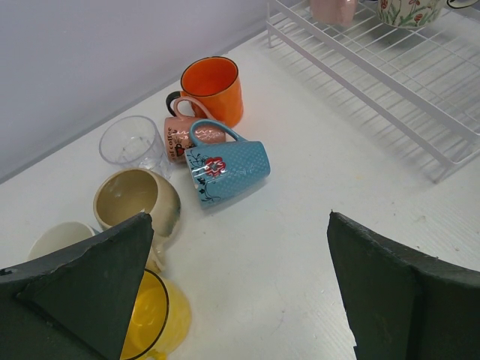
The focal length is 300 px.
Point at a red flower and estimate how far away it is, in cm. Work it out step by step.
Position in the image: (215, 165)
Opposite edges: (205, 166), (225, 166)
Span in pixels = 225 - 205 = 20 px
Physical span ~ 2.5 cm
Distance = focal length * physical span / span in pixels = 300 * 2.5 / 20 = 37.5 cm
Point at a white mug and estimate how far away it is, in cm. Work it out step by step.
Position in the image: (65, 234)
Opposite edges: (31, 247), (88, 225)
Span in pixels = sqrt((88 - 31)**2 + (247 - 225)**2) = 61 px
Physical span ~ 6.5 cm
Distance = focal length * physical span / span in pixels = 300 * 6.5 / 61 = 32.0 cm
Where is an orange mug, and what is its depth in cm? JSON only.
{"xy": [211, 80], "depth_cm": 48.4}
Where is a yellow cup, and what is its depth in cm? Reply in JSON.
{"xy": [162, 329], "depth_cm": 27.5}
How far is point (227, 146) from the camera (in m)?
0.386
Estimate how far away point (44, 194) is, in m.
0.487
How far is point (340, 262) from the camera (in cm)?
13.0
